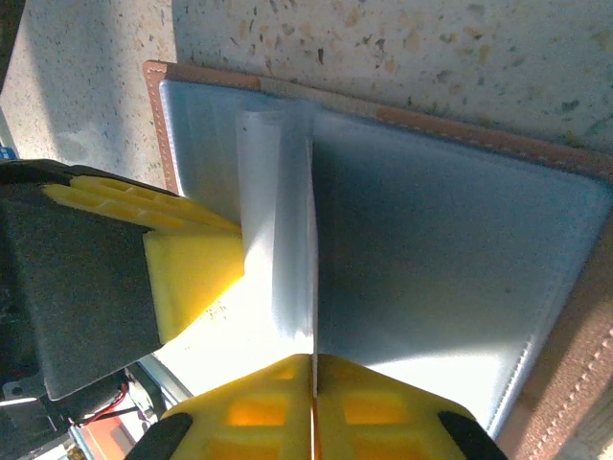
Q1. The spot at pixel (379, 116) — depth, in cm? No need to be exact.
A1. The spot at pixel (379, 116) sits about 9cm away.

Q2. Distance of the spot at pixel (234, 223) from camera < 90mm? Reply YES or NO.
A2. NO.

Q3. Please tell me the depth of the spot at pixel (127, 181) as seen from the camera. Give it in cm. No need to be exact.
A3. 14cm.

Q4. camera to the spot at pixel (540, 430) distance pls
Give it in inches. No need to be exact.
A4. Maybe 3in.

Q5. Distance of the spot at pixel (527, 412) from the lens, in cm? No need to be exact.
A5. Estimated at 8cm.

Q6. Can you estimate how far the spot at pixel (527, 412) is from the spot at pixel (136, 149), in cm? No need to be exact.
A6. ~20cm

